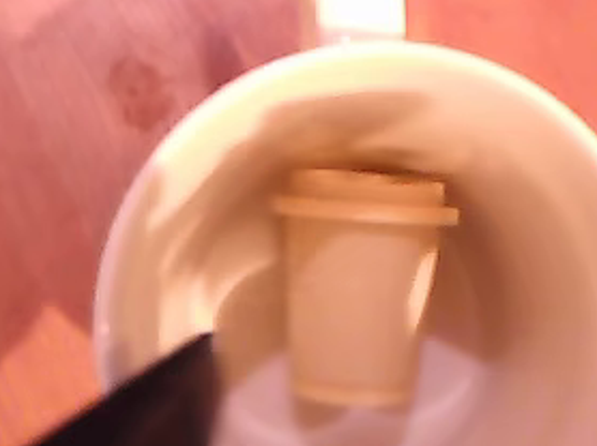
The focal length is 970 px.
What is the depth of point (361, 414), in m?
0.204
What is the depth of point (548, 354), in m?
0.173
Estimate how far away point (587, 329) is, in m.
0.161
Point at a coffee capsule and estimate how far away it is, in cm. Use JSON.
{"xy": [353, 288], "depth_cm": 18.1}
